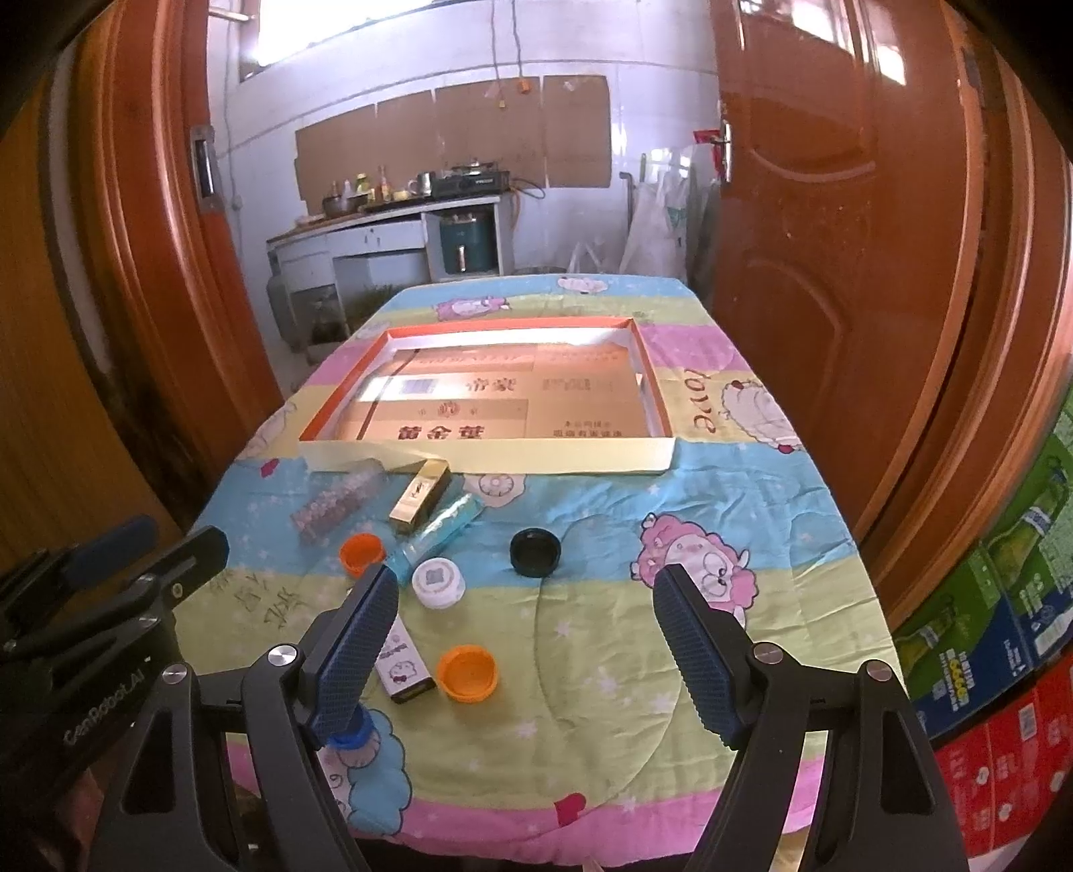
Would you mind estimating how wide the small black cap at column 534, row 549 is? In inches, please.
About 1.2 in

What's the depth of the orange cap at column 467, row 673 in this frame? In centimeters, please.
About 18.9 cm

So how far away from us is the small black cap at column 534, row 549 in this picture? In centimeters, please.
About 24.1 cm

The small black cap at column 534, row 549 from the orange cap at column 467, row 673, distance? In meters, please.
About 0.083 m

